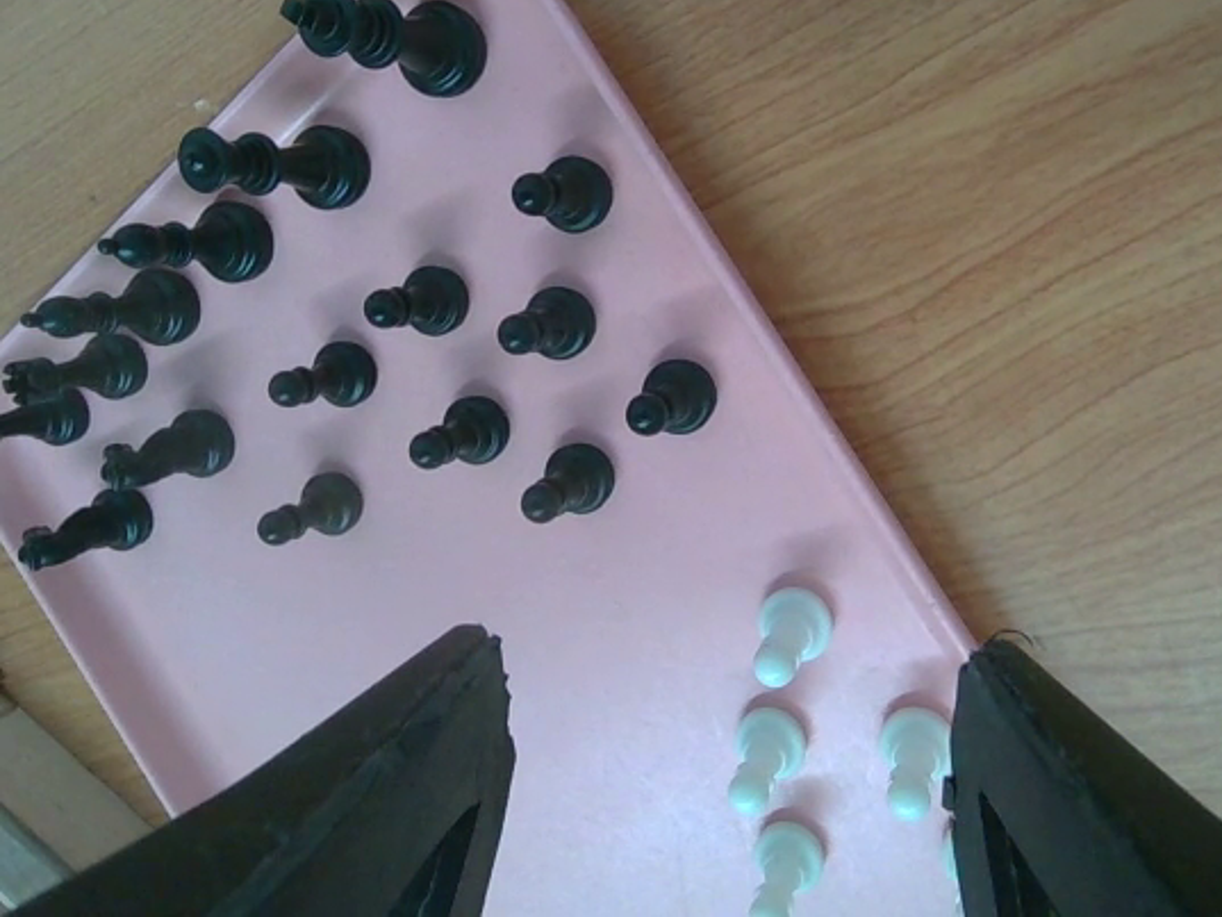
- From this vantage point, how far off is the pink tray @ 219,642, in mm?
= 244
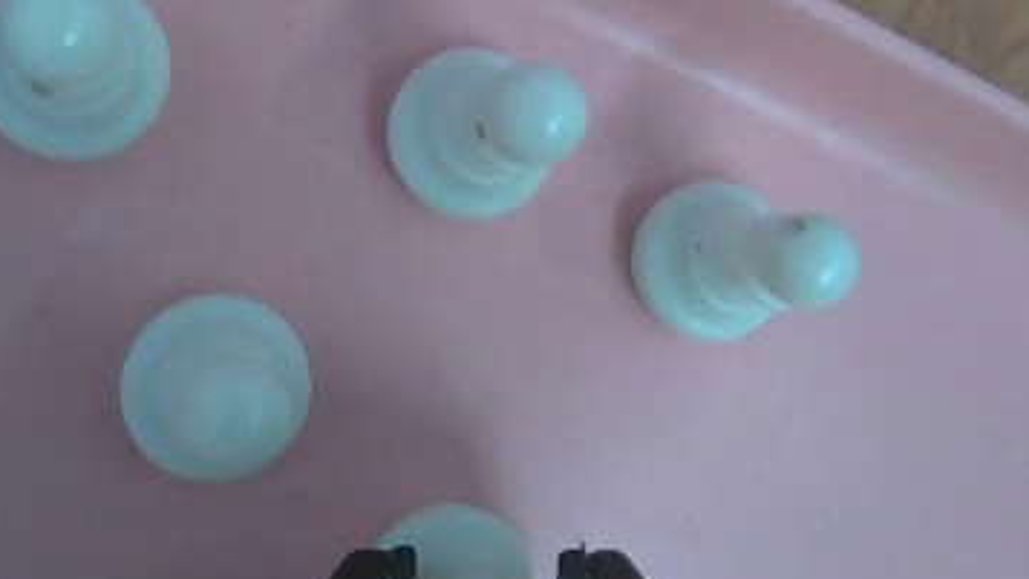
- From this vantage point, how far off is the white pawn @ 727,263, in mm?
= 103
